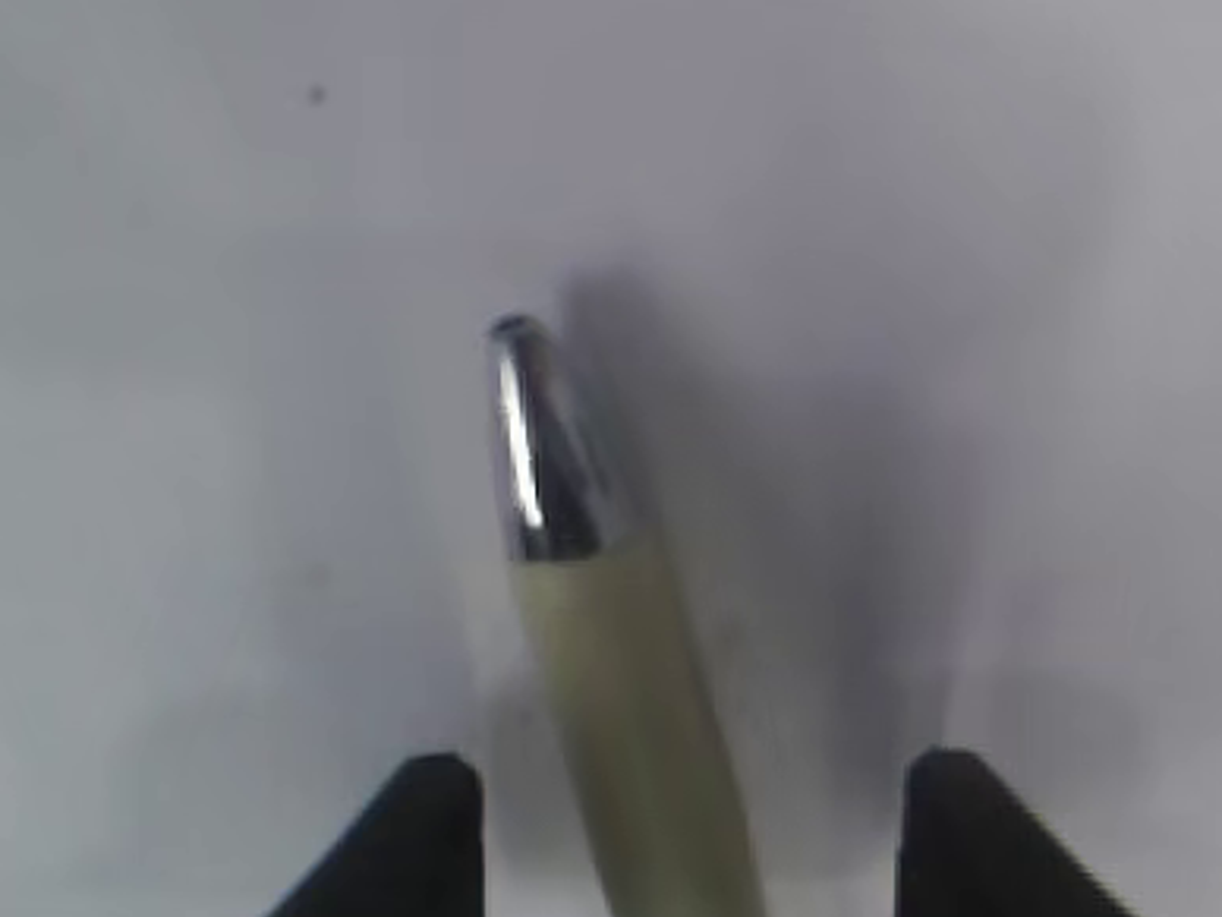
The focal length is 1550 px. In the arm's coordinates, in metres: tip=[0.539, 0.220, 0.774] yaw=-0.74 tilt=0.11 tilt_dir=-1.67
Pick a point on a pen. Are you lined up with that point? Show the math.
Pen: pixel (603, 669)
Spot straight below the gripper: (694, 868)
Error right in the picture ≈ -0.007 m
Error up in the picture ≈ 0.021 m
Picture right, in the arm's axes = (cos(yaw), sin(yaw)) = (cos(-0.74), sin(-0.74)) = (0.738, -0.674)
Picture up, in the arm's axes = (-sin(yaw), cos(yaw)) = (0.674, 0.738)
Move = error right · picture right + error up · picture up = -0.007 · (0.738, -0.674) + 0.021 · (0.674, 0.738) = (0.009, 0.020) m
New position = tip + move = (0.539, 0.220) + (0.009, 0.020) = (0.548, 0.240) m
Distance to move = √(0.009² + 0.020²) = 0.022 m
Lined up (within 0.02 m)? 0.022 ≥ 0.02, so no
